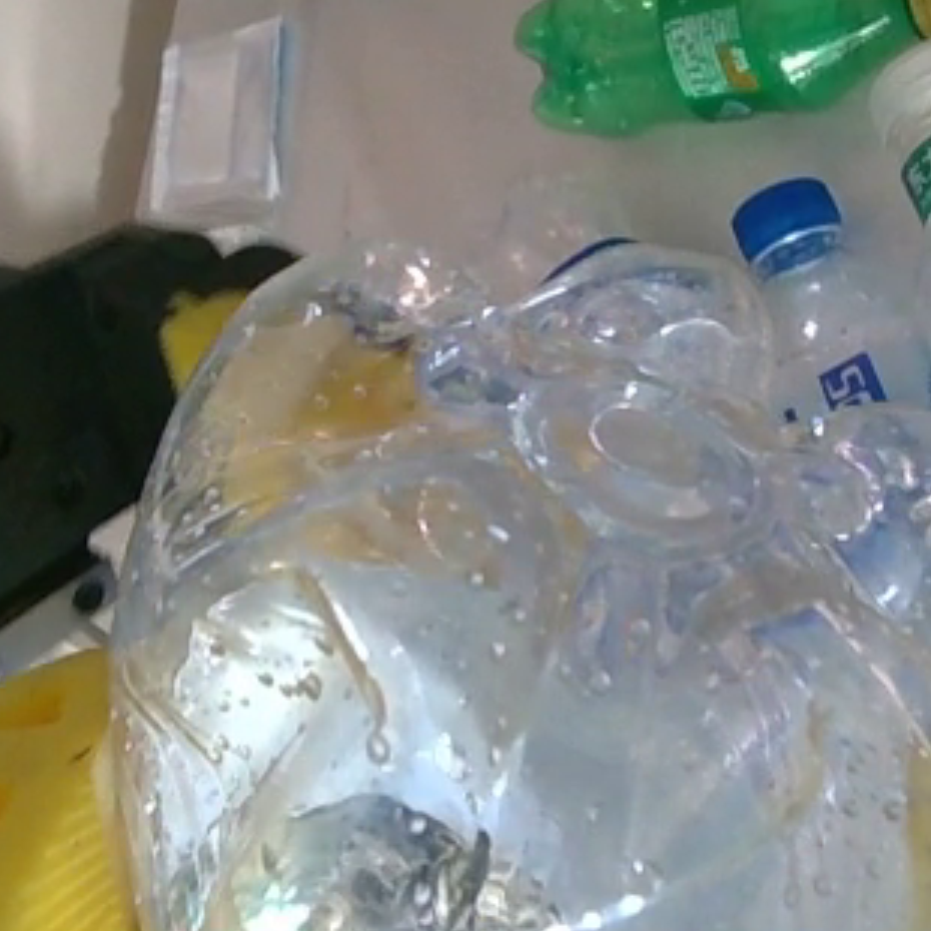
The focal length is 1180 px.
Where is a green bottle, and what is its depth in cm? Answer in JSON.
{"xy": [752, 19], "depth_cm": 35.3}
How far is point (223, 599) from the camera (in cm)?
6.2
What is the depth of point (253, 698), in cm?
6.3
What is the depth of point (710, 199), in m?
0.421
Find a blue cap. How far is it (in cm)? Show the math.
Position in the image: (797, 205)
Opposite edges: (737, 234), (831, 194)
Apparent size = sqrt((831 - 737)^2 + (234 - 194)^2) = 102 px
Physical size ≈ 3.1 cm
Distance from the camera = focal length * physical size / apparent size = 1180 * 3.1 / 102 = 35.9 cm
